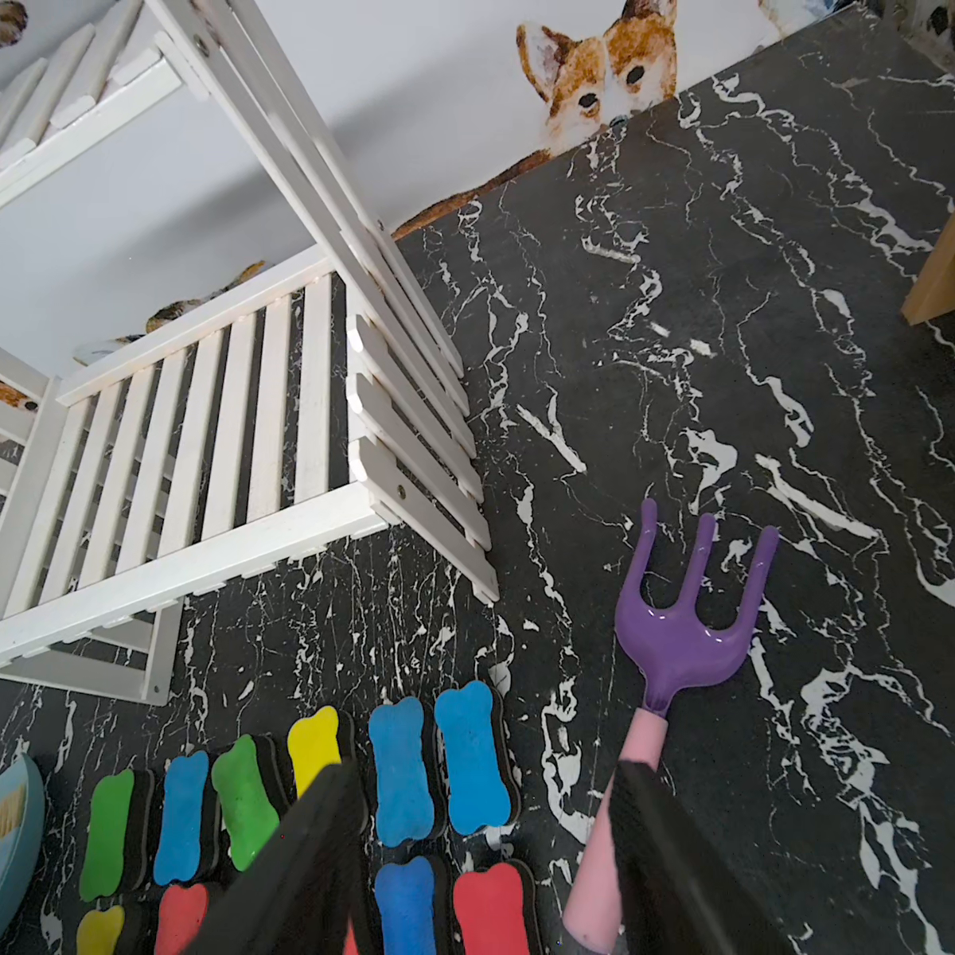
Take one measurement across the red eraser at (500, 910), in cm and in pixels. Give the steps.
Actual span ≈ 4.0 cm
Endpoints: (456, 917), (531, 906)
Span in the image = √((531 - 456)² + (917 - 906)²) = 76 px
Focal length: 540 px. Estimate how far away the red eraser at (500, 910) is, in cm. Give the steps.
Depth = focal length × actual span / span in the image = 540 × 4.0 / 76 = 28.4 cm
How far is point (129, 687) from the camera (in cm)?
40.7
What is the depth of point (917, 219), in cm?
35.6
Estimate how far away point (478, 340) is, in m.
0.47
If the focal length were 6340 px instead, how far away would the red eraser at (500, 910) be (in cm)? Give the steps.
Depth = focal length × actual span / span in the image = 6340 × 4.0 / 76 = 333.7 cm
